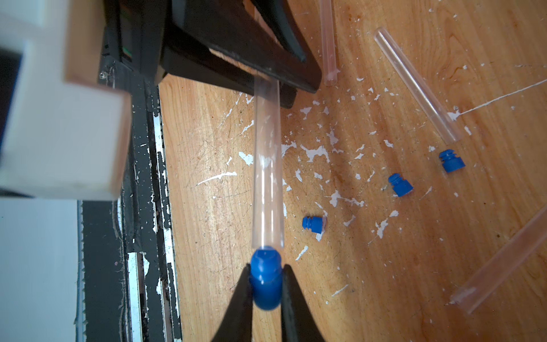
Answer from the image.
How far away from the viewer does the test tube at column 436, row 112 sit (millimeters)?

roughly 214 millimeters

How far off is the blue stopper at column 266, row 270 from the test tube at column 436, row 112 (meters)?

roughly 0.251 meters

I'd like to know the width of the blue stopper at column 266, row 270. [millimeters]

roughly 14 millimeters

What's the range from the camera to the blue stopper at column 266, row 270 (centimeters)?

roughly 8.1 centimeters

